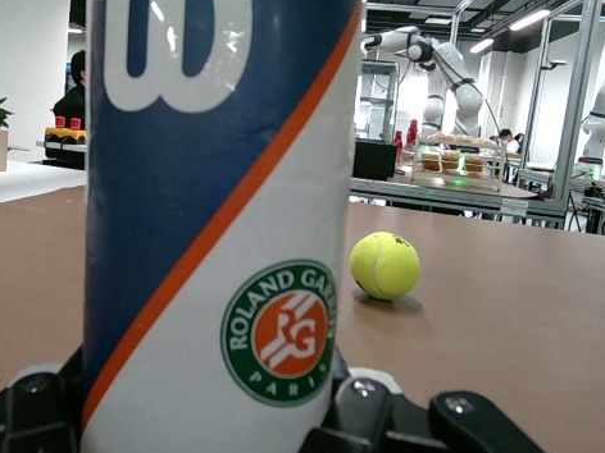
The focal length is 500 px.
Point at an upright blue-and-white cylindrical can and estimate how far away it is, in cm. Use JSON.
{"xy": [222, 166], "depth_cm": 9.5}
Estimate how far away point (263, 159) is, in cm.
9.6
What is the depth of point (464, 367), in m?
0.362
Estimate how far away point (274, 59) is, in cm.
9.5
